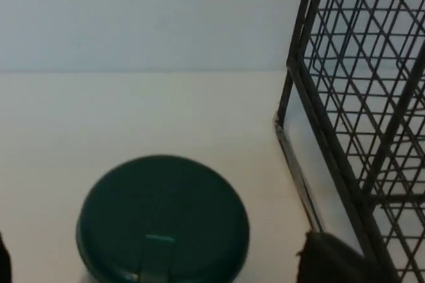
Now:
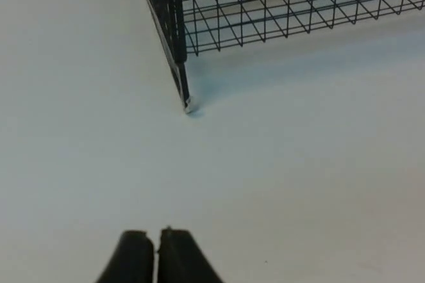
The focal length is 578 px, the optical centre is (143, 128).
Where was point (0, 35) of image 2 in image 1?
[32, 280]
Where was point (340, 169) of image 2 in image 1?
out of view
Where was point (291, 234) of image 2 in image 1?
out of view
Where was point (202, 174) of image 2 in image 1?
out of view
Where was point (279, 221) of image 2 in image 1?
out of view
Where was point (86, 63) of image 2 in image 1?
out of view
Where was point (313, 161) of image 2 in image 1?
out of view
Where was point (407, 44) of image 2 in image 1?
out of view
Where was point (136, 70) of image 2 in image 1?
out of view
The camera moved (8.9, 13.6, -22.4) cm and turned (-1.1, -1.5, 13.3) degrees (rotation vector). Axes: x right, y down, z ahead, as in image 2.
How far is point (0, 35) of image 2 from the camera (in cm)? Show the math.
Match in image 1: (32, 280)
Lens distortion: small
Corrected for the turn = (32, 280) rotated by (1.1, 1.5, -13.3) degrees = (84, 287)
Shift in y = 287 - 35 = 252 px
Pixels from centre = 287 - 128 = 159 px
Depth = (focal length * move down - pixels from centre * move ahead) / shift = (578 * 13.6 - 159 * (-22.4)) / 252 = (7860.8 - (-3561.6)) / 252 = 11422.4 / 252 = 45.3 cm
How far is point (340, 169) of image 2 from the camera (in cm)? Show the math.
Match in image 1: out of view, so can't triangulate
Depth by eye: about 31.5 cm
